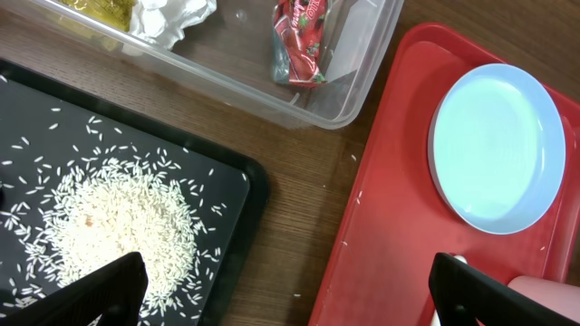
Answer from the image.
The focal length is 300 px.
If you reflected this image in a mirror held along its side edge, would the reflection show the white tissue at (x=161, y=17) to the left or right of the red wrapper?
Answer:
right
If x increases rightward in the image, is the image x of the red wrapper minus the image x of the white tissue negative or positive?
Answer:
positive
